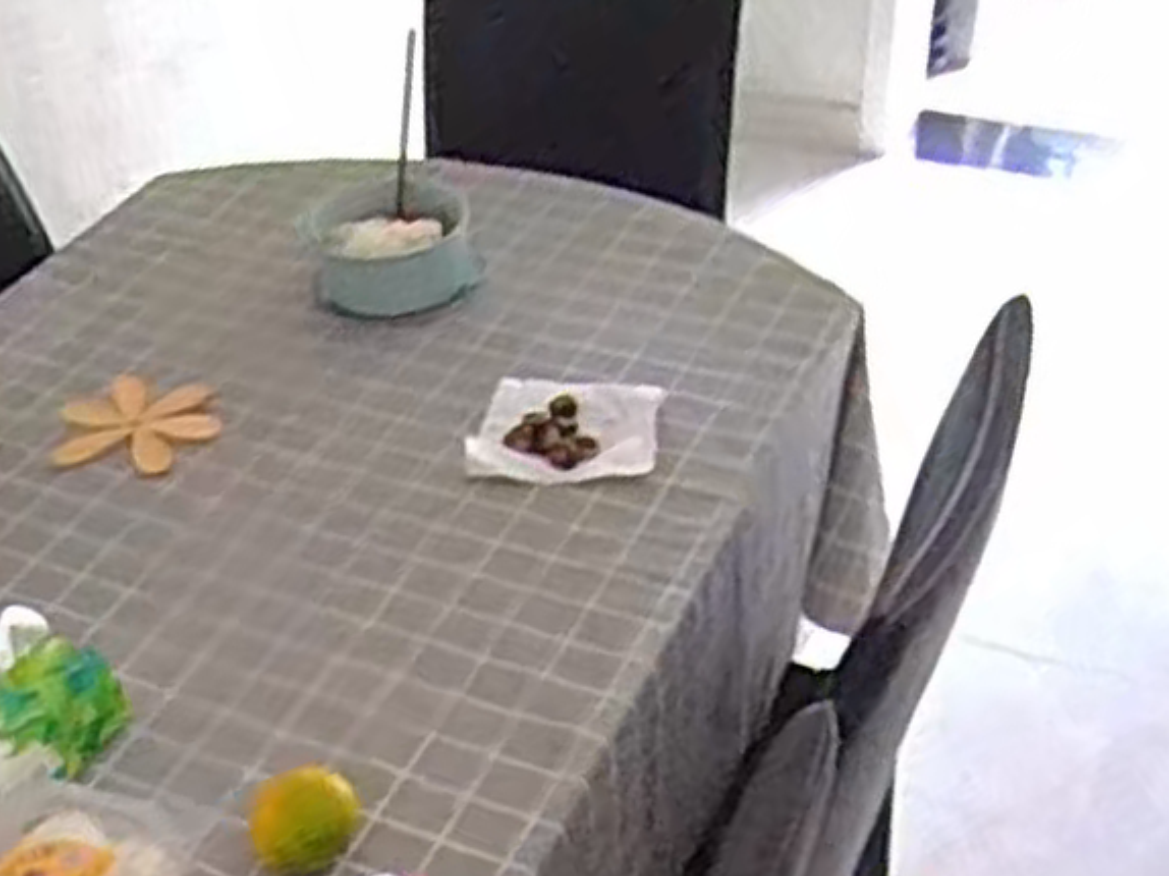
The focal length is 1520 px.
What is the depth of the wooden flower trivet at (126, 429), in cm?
132.0
